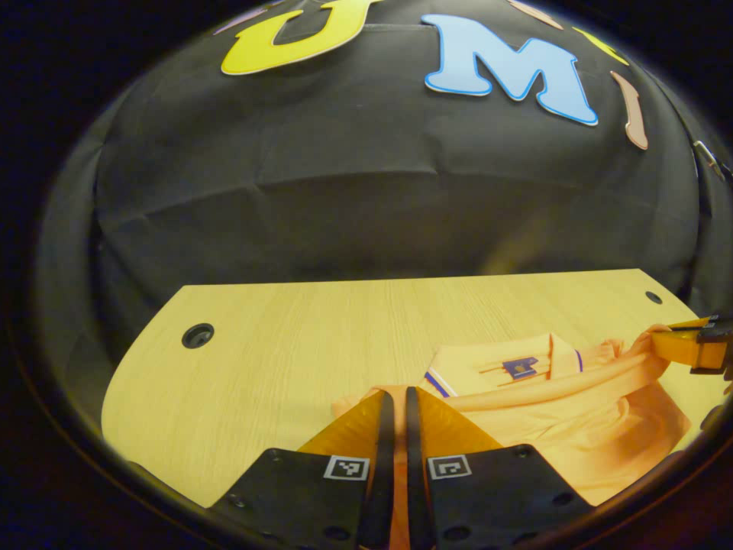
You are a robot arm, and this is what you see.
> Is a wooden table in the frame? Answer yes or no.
yes
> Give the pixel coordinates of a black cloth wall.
(369, 191)
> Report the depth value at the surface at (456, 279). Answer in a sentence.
The picture puts the surface at (456, 279) at a depth of 375 millimeters.
